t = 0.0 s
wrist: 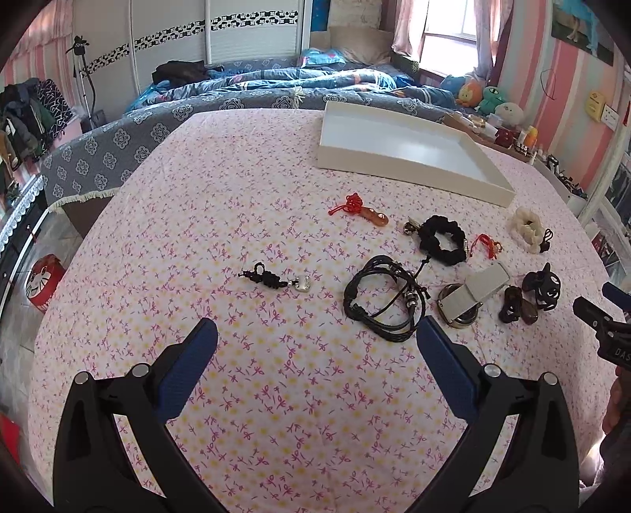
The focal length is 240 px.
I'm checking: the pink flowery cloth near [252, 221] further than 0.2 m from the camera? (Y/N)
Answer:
Y
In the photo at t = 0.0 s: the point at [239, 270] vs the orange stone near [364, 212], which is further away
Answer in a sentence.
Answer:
I'd go with the orange stone near [364, 212].
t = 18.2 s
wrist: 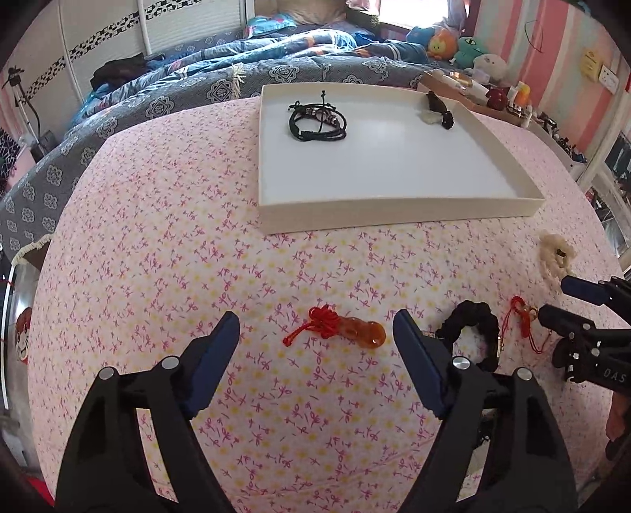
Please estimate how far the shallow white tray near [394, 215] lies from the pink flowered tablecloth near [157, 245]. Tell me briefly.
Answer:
Close to 0.199 m.
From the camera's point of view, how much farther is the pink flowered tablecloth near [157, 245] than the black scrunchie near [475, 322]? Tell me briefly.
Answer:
0.035 m, approximately.
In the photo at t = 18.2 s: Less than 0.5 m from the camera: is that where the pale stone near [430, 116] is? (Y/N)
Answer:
Y
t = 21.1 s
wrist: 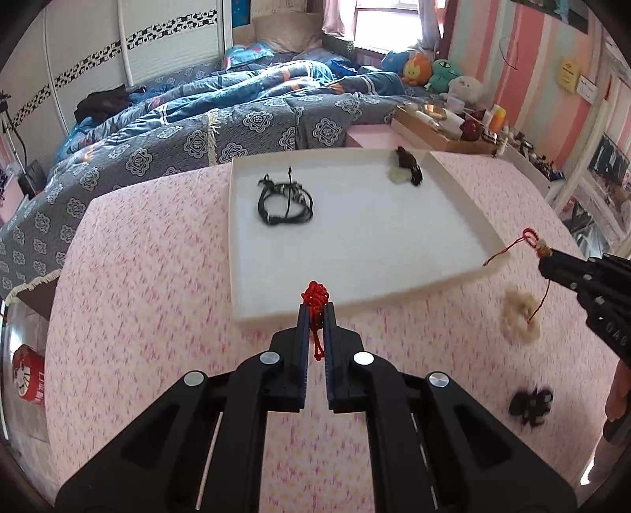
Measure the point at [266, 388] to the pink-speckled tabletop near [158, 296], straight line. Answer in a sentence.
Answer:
It's about 0.220 m.
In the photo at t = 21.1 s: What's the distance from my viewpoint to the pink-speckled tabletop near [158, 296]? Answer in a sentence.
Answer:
The pink-speckled tabletop near [158, 296] sits about 0.220 m away.
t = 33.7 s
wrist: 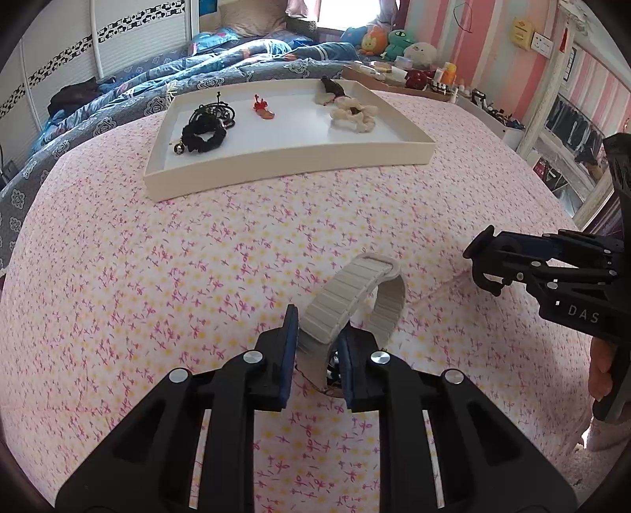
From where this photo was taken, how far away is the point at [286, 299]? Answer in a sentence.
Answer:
I'd say 0.162 m.
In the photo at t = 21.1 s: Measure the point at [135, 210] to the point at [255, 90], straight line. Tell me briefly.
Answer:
About 0.997 m, straight-line.
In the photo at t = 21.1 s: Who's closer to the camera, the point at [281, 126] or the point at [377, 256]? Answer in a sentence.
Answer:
The point at [377, 256] is closer to the camera.
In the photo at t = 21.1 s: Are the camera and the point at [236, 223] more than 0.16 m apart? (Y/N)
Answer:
Y
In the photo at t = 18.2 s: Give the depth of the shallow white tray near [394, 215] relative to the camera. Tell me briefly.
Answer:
Roughly 0.185 m.
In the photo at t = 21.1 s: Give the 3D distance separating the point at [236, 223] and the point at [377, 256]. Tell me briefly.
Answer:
About 0.170 m, straight-line.
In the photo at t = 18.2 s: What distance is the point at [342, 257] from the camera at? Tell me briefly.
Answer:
Depth: 0.178 m.
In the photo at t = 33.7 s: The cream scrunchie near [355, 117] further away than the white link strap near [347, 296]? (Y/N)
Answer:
Y
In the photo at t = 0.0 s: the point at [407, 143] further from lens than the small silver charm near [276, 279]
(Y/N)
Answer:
Y
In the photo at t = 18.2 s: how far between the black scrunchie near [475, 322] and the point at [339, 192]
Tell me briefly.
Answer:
0.156 m or so.
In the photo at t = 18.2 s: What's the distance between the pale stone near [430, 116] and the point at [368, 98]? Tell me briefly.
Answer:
Around 0.099 m, point to point.
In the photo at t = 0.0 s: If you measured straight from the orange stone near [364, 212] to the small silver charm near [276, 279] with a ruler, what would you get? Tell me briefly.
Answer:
Close to 0.123 m.
